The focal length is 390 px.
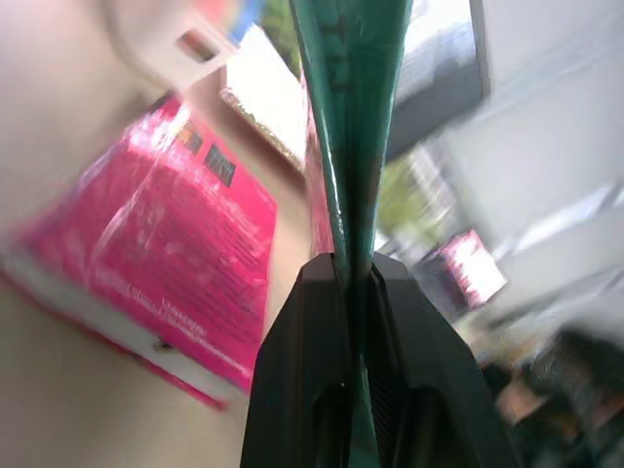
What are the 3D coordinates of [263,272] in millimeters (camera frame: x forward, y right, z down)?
(319, -41, 30)

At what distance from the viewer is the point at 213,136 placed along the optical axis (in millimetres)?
369

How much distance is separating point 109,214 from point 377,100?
0.610 ft

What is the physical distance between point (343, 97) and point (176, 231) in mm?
199

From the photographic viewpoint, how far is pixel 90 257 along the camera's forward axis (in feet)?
0.61

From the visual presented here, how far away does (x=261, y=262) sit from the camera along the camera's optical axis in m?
0.32

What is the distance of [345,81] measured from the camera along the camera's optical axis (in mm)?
75

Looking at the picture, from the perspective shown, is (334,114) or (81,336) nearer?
(334,114)

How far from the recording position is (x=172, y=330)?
0.678 ft

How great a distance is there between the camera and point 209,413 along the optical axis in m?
0.23

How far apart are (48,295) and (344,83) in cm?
17.7

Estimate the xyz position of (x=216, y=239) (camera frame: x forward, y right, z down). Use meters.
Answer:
(0.286, -0.071, 0.003)

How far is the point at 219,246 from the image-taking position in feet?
0.93

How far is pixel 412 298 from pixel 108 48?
1.263ft

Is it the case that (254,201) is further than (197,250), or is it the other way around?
(254,201)

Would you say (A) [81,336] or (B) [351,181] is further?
(A) [81,336]

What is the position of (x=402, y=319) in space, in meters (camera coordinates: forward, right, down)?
(0.067, 0.016, 0.015)

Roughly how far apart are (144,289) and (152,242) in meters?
0.03

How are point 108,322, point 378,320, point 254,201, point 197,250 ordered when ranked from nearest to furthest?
1. point 378,320
2. point 108,322
3. point 197,250
4. point 254,201

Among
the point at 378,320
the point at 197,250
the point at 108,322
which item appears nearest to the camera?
the point at 378,320

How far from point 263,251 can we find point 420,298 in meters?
0.27

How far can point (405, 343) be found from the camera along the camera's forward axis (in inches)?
2.47

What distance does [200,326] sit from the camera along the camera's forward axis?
225 mm
